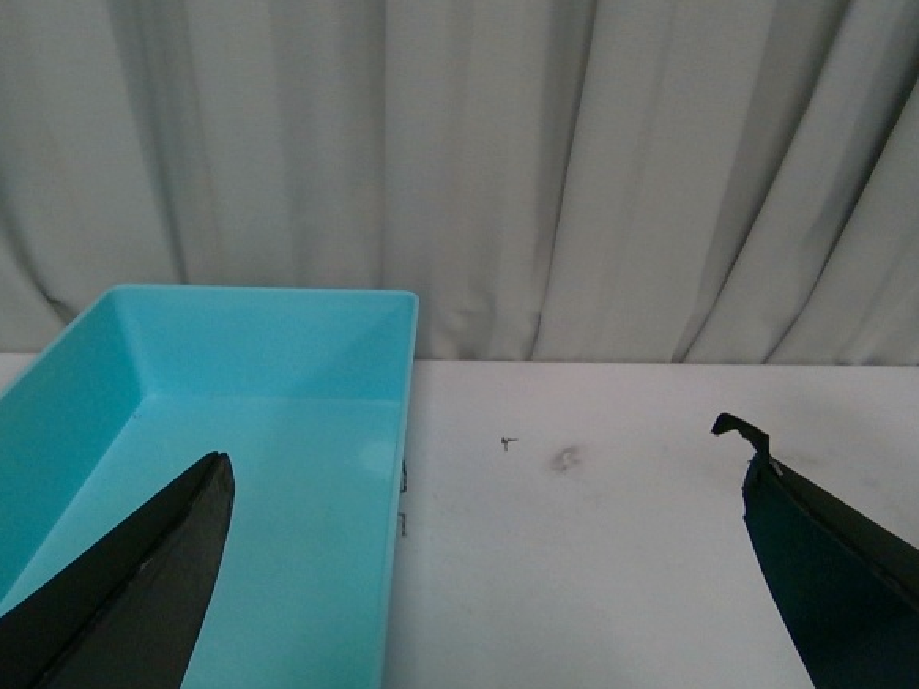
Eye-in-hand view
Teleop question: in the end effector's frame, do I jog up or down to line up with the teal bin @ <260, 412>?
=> down
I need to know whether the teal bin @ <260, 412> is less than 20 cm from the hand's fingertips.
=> no
